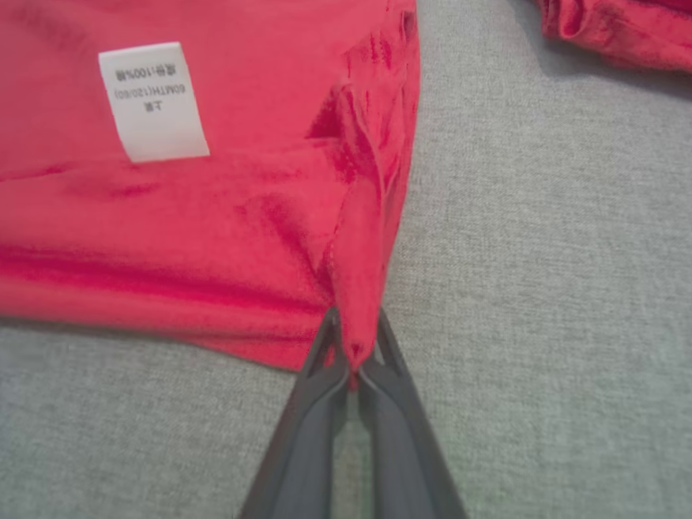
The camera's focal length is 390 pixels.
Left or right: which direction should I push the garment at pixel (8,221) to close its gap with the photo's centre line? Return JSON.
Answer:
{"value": "right"}
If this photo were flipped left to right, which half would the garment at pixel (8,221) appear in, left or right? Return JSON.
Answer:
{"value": "right"}
